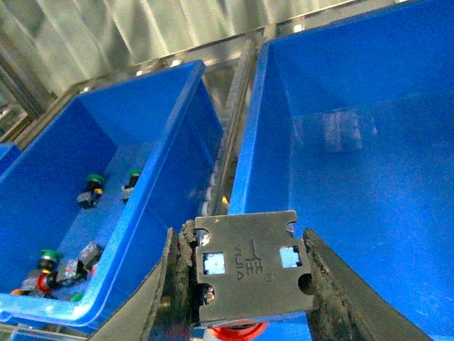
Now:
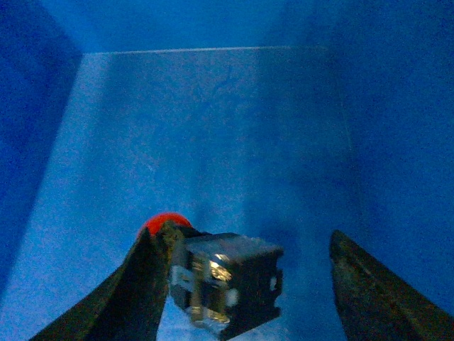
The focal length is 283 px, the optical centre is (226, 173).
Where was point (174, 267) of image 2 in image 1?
on the gripper
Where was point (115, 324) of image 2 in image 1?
on the gripper
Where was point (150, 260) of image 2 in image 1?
on the gripper
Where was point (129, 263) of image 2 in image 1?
on the gripper
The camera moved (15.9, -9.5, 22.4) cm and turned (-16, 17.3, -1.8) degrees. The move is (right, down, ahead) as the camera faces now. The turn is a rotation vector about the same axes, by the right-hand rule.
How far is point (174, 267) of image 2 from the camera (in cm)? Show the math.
Same point in image 1: it moves with the camera, so can't triangulate
Estimated depth: about 10.1 cm
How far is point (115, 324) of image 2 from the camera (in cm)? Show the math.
Same point in image 1: it moves with the camera, so can't triangulate
Estimated depth: about 6.5 cm
